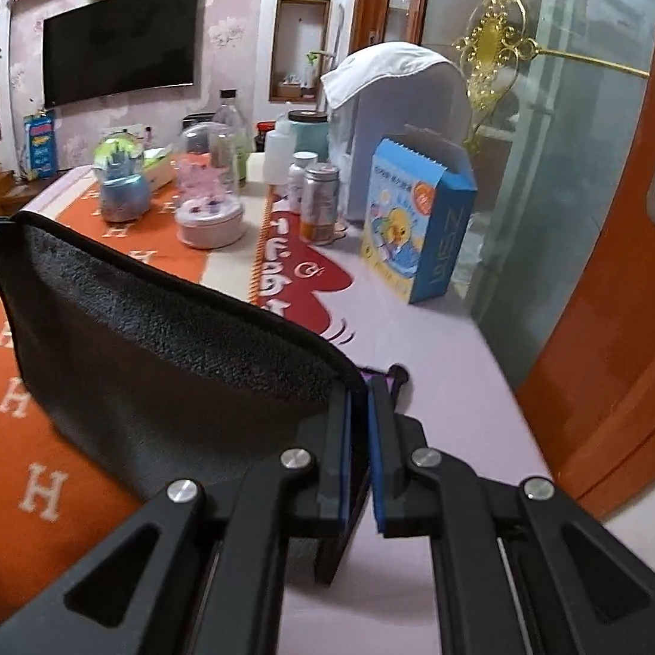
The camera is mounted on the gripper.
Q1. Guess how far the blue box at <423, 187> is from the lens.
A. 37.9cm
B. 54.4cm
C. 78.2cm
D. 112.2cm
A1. A

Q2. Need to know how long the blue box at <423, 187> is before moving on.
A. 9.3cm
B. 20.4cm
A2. B

